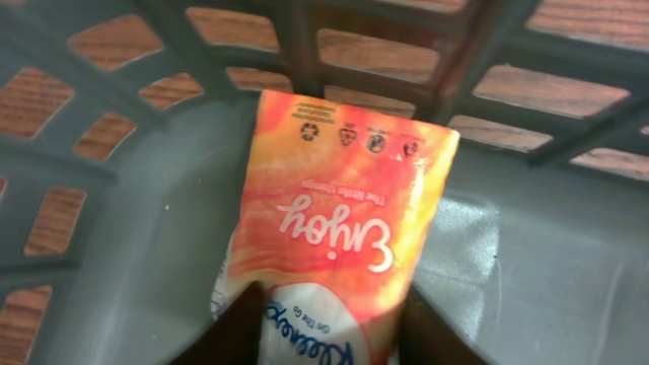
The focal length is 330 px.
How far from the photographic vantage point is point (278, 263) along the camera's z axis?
0.08 m

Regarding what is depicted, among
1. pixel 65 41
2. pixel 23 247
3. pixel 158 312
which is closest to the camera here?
pixel 65 41

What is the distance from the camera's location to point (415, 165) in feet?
0.25

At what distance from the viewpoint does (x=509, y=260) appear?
11.0 centimetres

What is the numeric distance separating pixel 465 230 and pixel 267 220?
0.231 ft

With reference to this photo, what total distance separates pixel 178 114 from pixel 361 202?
0.07 m

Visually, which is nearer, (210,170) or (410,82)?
(410,82)

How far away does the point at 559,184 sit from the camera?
10.6cm

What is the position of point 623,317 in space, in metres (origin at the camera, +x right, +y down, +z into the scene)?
(0.094, 0.043, 0.104)

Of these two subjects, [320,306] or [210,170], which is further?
[210,170]

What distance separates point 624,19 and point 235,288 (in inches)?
7.44

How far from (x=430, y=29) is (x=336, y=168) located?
0.04 metres

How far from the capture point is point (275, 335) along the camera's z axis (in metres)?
0.07

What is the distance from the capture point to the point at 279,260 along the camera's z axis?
0.08 m

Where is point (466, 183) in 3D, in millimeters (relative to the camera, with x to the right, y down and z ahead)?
(48, 0, 112)

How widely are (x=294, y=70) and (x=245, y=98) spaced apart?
2.9cm

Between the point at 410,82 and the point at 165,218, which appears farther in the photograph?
the point at 165,218

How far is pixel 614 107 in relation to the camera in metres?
0.06

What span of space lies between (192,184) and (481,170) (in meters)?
0.10

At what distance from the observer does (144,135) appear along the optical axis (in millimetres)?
110

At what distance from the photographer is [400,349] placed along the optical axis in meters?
0.08

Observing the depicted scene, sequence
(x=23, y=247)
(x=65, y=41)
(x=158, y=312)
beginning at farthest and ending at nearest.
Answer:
1. (x=158, y=312)
2. (x=23, y=247)
3. (x=65, y=41)

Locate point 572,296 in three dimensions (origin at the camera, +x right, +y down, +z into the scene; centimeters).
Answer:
(8.0, 3.7, 10.6)
